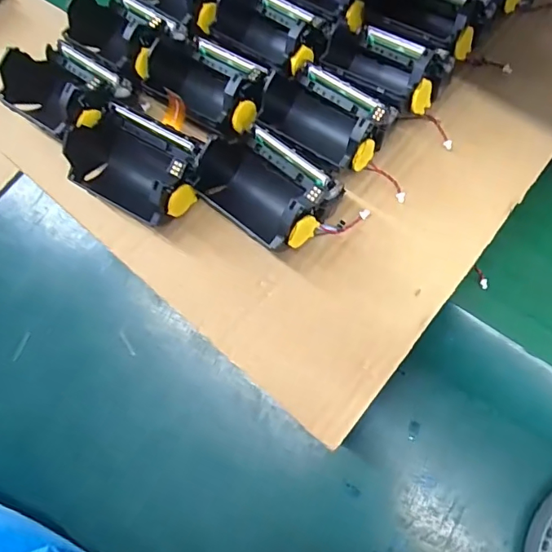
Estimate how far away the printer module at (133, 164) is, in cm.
27.6
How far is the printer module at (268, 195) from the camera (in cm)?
26.7
